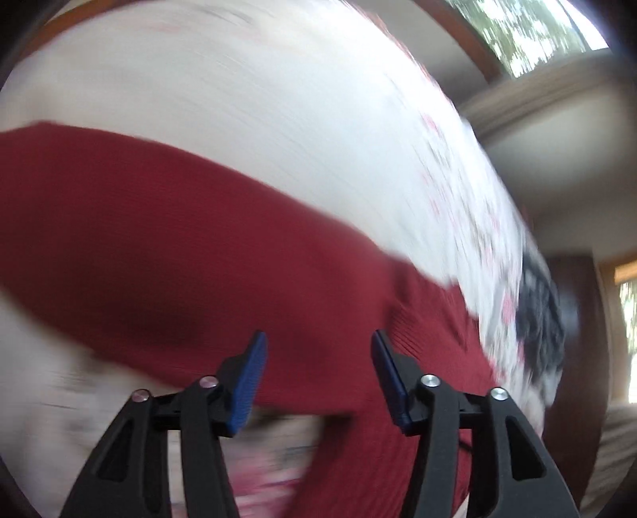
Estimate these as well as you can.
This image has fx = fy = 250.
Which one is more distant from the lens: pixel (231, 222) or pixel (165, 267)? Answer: pixel (231, 222)
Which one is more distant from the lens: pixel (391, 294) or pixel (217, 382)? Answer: pixel (391, 294)
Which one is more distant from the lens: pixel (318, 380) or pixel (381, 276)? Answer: pixel (381, 276)
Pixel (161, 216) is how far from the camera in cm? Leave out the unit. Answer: 11.9
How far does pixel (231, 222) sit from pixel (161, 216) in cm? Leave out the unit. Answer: 4.7
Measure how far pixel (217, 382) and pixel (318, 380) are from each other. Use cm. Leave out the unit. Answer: 9.9
